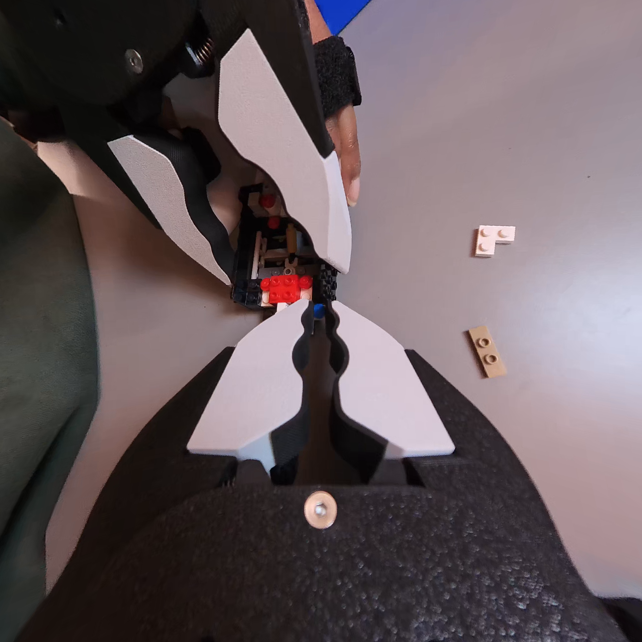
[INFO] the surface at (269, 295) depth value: 5.9 in.
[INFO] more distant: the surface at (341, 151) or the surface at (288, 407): The surface at (341, 151).
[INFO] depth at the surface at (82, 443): 7.3 in.
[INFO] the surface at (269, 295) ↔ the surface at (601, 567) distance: 7.0 in.
